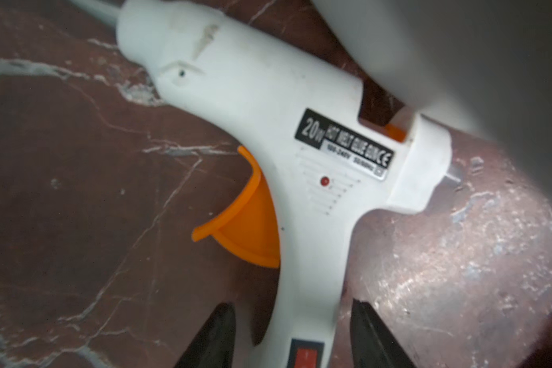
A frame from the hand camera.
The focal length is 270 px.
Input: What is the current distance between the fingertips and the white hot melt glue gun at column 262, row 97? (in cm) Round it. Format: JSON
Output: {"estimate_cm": 7}
